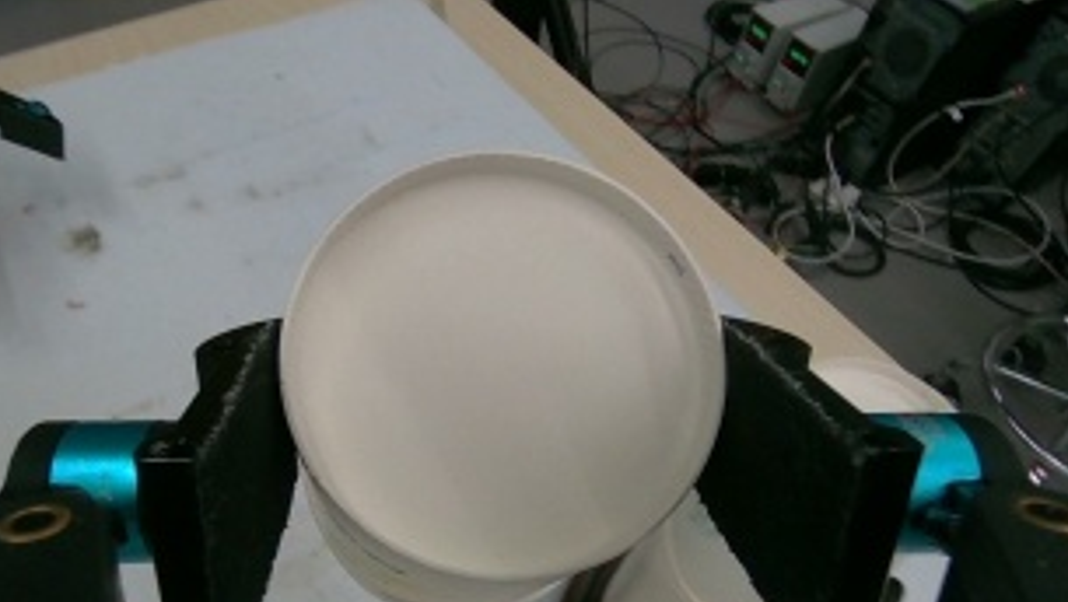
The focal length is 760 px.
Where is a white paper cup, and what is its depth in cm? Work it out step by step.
Pixel: (502, 337)
Edges: (400, 176), (587, 564)
Size in pixels = sqrt((587 - 400)^2 + (564 - 176)^2) = 431 px
True size: about 5.6 cm
Distance from the camera = focal length * true size / size in pixels = 760 * 5.6 / 431 = 9.9 cm
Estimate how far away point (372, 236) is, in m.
0.10
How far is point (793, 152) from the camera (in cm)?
155.9
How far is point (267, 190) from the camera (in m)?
0.52
